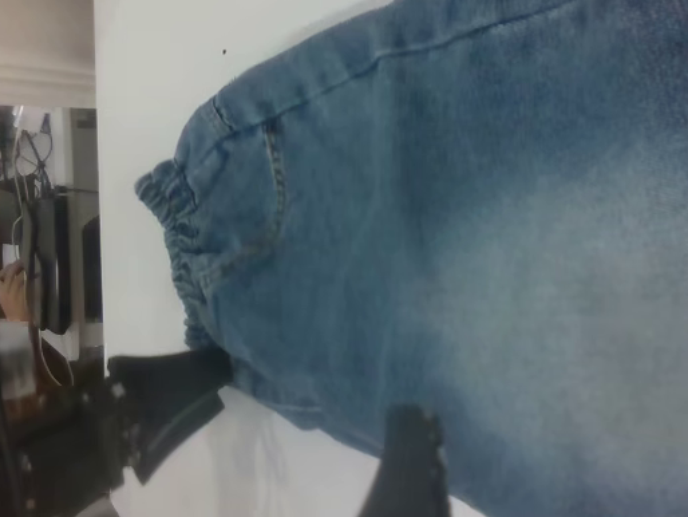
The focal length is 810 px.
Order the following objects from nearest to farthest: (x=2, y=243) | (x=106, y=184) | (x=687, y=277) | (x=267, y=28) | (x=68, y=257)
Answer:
1. (x=687, y=277)
2. (x=267, y=28)
3. (x=106, y=184)
4. (x=68, y=257)
5. (x=2, y=243)

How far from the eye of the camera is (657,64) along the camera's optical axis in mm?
225

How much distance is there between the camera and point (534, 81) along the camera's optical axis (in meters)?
0.263

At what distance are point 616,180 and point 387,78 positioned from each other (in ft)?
0.373

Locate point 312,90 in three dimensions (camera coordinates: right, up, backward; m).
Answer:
(-0.014, 0.077, -0.373)

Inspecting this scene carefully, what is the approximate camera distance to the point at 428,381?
1.033 feet

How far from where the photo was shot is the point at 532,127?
0.266 m

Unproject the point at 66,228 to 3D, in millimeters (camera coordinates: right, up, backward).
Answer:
(-537, 59, -1576)

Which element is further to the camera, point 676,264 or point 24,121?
point 24,121

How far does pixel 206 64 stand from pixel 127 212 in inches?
9.43

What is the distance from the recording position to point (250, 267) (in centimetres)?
45.0

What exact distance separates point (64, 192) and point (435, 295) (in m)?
1.385

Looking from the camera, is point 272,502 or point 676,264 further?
point 272,502

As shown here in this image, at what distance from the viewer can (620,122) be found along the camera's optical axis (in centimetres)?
23.6

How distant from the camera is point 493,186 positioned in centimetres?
28.4

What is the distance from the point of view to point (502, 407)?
11.25 inches

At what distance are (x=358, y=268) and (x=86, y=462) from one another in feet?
0.634

